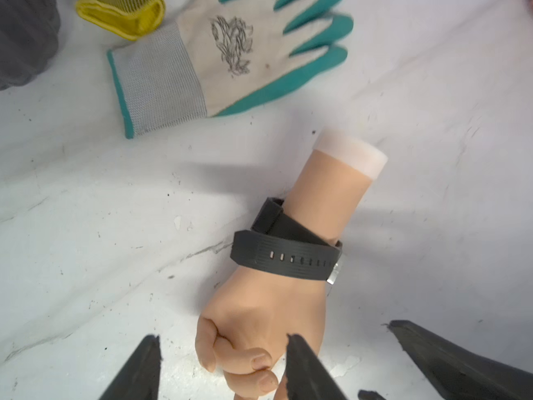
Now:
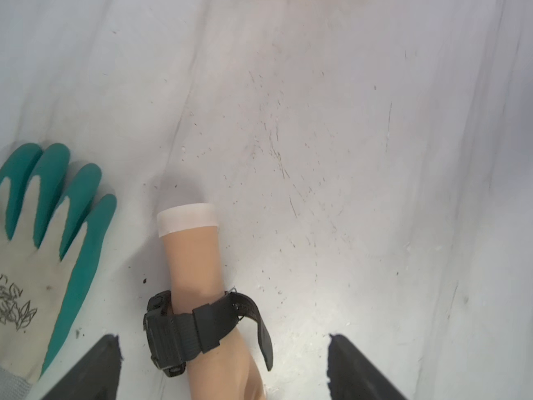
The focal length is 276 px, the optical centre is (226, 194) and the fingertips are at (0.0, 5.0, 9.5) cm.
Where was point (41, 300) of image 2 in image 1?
[256, 69]
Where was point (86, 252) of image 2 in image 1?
[305, 69]
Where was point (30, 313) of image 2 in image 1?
[244, 69]
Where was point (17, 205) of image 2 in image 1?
out of view
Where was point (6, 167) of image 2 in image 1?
out of view
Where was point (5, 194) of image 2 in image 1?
out of view
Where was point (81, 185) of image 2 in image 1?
[339, 23]
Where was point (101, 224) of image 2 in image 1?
[325, 64]
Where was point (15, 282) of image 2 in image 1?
[253, 41]
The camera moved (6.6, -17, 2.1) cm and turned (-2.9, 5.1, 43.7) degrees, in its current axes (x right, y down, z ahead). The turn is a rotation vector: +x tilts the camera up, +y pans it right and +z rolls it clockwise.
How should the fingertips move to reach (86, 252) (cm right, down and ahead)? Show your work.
Match in image 1: (305, 69)
Lens distortion: small
Without the rotation = (305, 69) rotated by (2.9, -5.1, -43.7) degrees = (168, 42)
Disparity in y = 42 − 252 = -210 px
Pixels from centre = 42 − 194 = -152 px
Depth = (focal length × move down − pixels from centre × move ahead) / disparity = (276 × (-17) − (-152) × 2.1) / (-210) = (-4692 − (-319.2)) / (-210) = -4372.8 / (-210) = 20.8 cm
Right of the camera ≈ -10.6 cm
Down from the camera ≈ 4.1 cm
Offset = (right, down, depth) − fingertips = (-10.6, 4.1, 20.8) − (0.0, 5.0, 9.5) = (-10.6, -0.9, 11.3) cm
Would closing now pinch that exact spot? no
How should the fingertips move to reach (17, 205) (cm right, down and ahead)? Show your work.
Match in image 1: out of view, so can't triangulate
Depth by eye ≈ 21.0 cm
Right of the camera = (x − centre x) × depth / focal length = (17 − 226) × 21.0 / 276 = -15.9 cm
Down from the camera = (y − centre y) × depth / focal length = (205 − 194) × 21.0 / 276 = 0.8 cm
Offset = (right, down, depth) − fingertips = (-15.9, 0.8, 21.0) − (0.0, 5.0, 9.5) = (-15.9, -4.2, 11.5) cm
Would closing now pinch that exact spot? no
